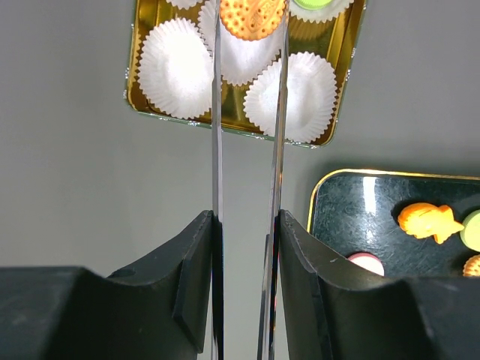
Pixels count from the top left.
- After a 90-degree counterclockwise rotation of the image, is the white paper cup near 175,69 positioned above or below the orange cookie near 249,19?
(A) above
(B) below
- (B)
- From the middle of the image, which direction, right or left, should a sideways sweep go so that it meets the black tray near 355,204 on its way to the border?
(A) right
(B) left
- (A)
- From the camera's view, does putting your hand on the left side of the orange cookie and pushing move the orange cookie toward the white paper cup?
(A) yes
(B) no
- (B)
